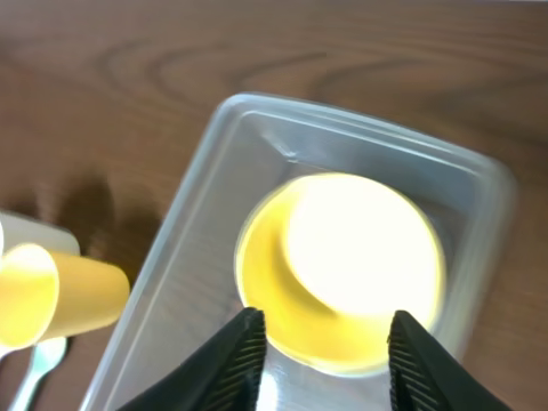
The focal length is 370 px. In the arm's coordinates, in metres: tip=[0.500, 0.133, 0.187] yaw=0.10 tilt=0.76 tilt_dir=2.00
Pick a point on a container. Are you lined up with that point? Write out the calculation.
Container: at (276, 138)
Going straight down, the gripper lands at: (401, 320)
Gap right in the picture ≈ -0.086 m
Gap up in the picture ≈ 0.137 m
Picture right, in the arm's axes = (cos(yaw), sin(yaw)) = (cos(0.10), sin(0.10)) = (0.995, 0.100)
Picture up, in the arm's axes = (-sin(yaw), cos(yaw)) = (-0.100, 0.995)
Move = gap right × picture right + gap up × picture up = -0.086 × (0.995, 0.100) + 0.137 × (-0.100, 0.995) = (-0.099, 0.128) m
Target = tip + move = (0.500, 0.133) + (-0.099, 0.128) = (0.401, 0.261) m
Length of the move = √((-0.099)² + 0.128²) = 0.162 m
Lined up (within 0.02 m)? 0.162 ≥ 0.02, so no
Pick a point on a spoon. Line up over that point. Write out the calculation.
Spoon: at (48, 353)
Going straight down, the gripper lands at: (401, 320)
Gap right in the picture ≈ -0.333 m
Gap up in the picture ≈ -0.036 m
Picture right, in the arm's axes = (cos(yaw), sin(yaw)) = (cos(0.10), sin(0.10)) = (0.995, 0.100)
Picture up, in the arm's axes = (-sin(yaw), cos(yaw)) = (-0.100, 0.995)
Move = gap right × picture right + gap up × picture up = -0.333 × (0.995, 0.100) + (-0.036) × (-0.100, 0.995) = (-0.328, -0.069) m
Target = tip + move = (0.500, 0.133) + (-0.328, -0.069) = (0.172, 0.064) m
Length of the move = √((-0.328)² + (-0.069)²) = 0.335 m
Lined up already (within 0.02 m)? 0.335 ≥ 0.02, so no
